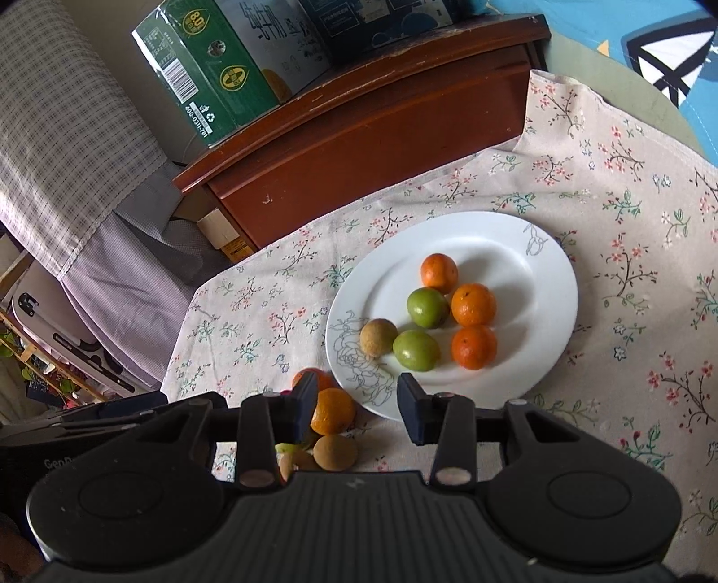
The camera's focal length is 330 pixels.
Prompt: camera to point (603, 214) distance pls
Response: 23.1 centimeters

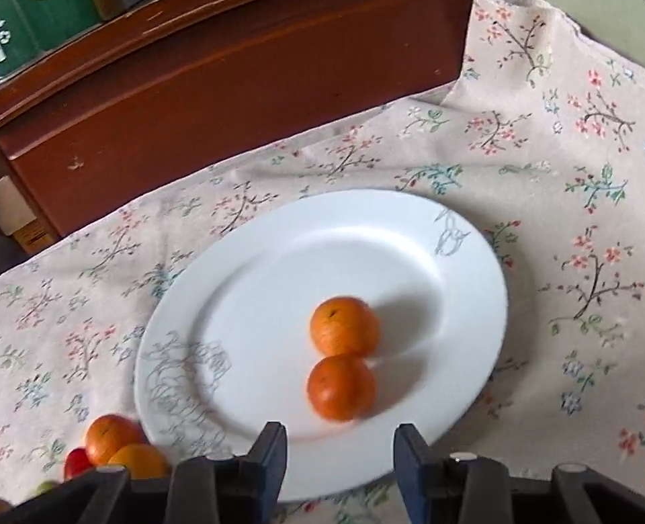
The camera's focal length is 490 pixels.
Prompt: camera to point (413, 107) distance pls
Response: 38.7 centimeters

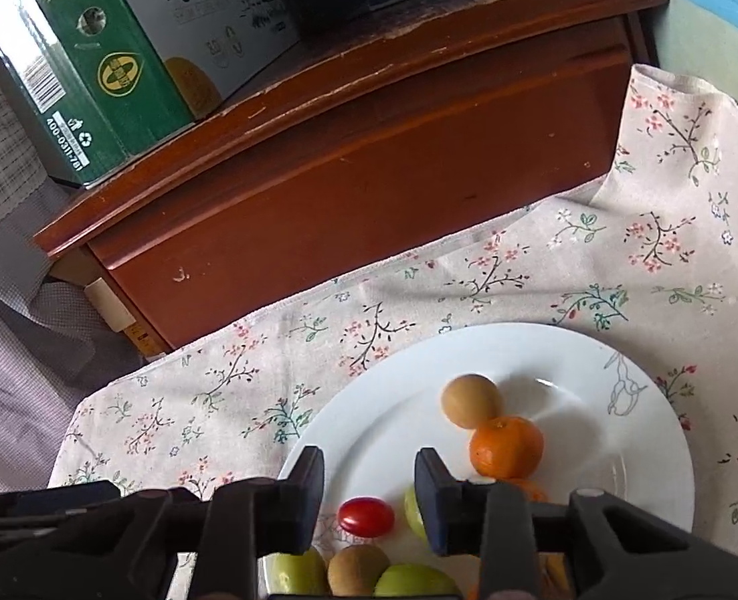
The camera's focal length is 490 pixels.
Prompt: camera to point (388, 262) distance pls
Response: 37.0 centimeters

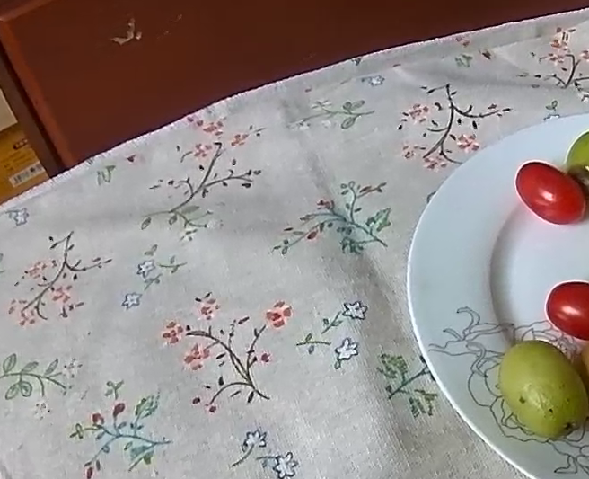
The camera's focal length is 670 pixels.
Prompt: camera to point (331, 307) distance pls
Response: 25.6 centimeters

